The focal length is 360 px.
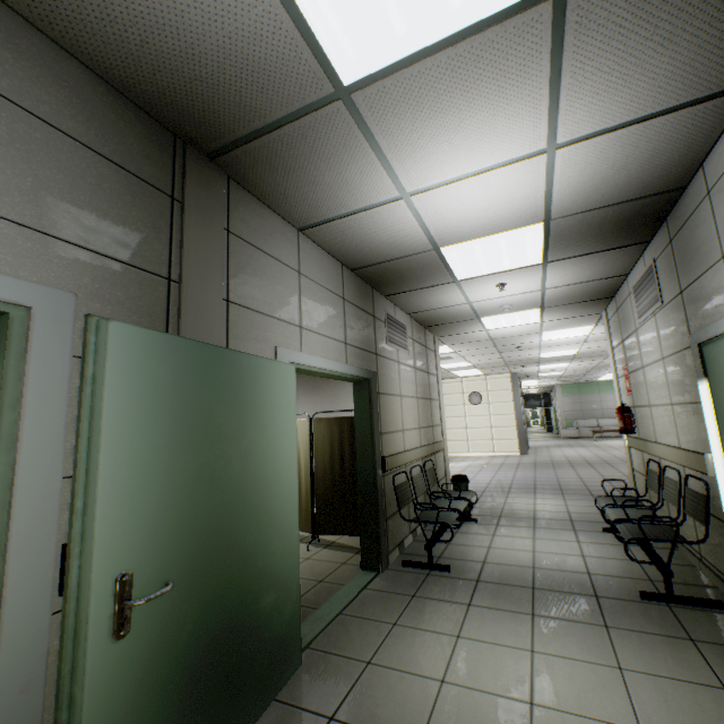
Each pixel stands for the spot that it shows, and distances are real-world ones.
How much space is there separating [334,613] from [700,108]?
4.31 metres

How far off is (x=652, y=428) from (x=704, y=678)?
3.05 meters

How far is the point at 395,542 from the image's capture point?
14.4ft

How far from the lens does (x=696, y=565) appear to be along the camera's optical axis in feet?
11.9

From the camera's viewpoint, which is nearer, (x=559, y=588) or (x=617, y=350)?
(x=559, y=588)

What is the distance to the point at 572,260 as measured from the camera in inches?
162

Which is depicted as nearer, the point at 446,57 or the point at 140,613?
the point at 140,613

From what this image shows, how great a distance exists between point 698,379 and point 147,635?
412cm

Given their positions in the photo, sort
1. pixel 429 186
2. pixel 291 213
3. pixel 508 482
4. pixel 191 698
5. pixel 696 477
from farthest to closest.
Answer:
pixel 508 482, pixel 696 477, pixel 291 213, pixel 429 186, pixel 191 698

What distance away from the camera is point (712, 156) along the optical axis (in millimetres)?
2475

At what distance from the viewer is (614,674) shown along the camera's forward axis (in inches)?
87.1

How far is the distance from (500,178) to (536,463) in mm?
11278

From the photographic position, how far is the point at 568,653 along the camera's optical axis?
243 centimetres

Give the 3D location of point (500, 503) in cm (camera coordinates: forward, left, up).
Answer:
(662, -253, -260)

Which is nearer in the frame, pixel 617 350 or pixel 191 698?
pixel 191 698

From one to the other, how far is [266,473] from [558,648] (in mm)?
2332

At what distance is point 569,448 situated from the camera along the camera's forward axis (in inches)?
627

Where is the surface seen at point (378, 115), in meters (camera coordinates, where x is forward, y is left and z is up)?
(2.04, -0.09, 1.38)

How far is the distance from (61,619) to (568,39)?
3247 millimetres

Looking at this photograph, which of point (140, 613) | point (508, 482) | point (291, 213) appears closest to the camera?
point (140, 613)

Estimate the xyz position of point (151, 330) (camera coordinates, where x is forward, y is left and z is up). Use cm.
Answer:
(160, 93, 14)

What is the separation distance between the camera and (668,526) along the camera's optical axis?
346 cm

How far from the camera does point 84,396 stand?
1.37 metres
